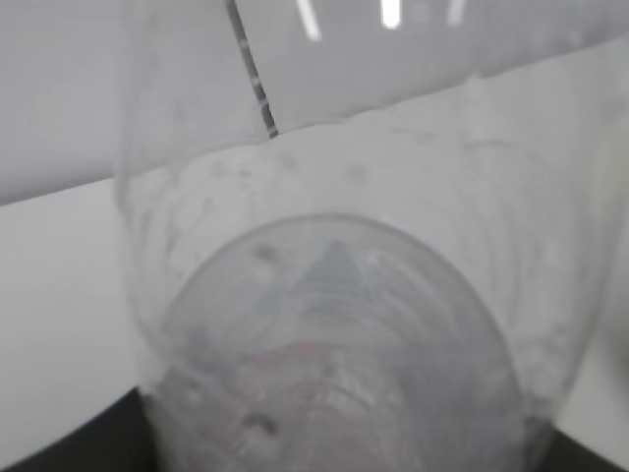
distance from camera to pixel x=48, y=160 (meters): 0.422
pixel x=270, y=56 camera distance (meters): 0.381
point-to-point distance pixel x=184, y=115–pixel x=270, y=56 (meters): 0.083
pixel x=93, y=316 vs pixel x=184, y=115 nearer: pixel x=93, y=316
